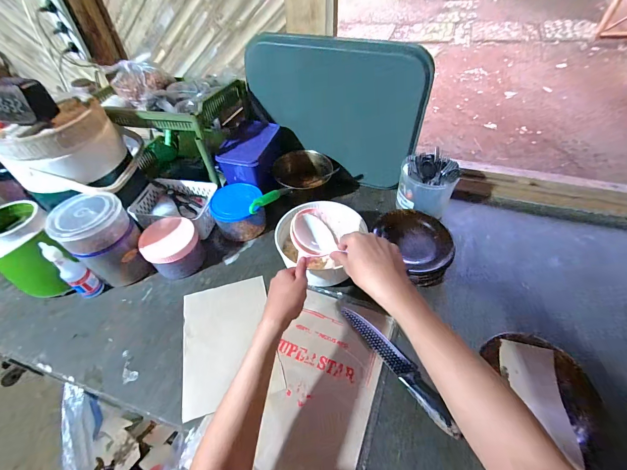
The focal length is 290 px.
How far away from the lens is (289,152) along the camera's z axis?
0.88 meters

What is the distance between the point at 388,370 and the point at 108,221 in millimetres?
649

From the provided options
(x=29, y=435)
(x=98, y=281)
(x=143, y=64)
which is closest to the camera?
(x=98, y=281)

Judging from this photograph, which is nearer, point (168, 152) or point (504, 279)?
point (504, 279)

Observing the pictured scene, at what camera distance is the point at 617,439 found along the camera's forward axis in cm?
48.1

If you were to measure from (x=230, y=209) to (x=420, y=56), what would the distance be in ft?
1.95

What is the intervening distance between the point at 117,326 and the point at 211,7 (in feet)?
2.89

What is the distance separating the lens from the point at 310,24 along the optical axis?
2.412 ft

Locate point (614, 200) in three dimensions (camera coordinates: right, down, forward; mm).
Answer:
(795, -91, 779)

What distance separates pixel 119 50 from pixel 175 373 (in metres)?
1.10

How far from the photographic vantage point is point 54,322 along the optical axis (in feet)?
2.19

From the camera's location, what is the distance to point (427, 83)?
2.279ft

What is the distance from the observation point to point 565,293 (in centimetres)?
67.5

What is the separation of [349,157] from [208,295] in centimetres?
56.7

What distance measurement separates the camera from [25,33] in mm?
1132

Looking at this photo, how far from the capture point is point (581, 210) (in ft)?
2.67

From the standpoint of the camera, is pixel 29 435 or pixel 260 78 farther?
pixel 29 435

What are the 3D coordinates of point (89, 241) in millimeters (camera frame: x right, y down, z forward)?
(-461, 13, 607)

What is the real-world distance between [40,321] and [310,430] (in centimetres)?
64.6

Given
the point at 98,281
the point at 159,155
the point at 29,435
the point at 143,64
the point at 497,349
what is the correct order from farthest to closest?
the point at 29,435 → the point at 159,155 → the point at 143,64 → the point at 98,281 → the point at 497,349

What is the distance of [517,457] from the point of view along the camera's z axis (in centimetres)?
29.1

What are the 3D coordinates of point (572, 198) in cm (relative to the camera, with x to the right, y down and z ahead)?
(71.0, -10.1, 80.8)

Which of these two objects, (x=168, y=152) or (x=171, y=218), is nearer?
(x=171, y=218)
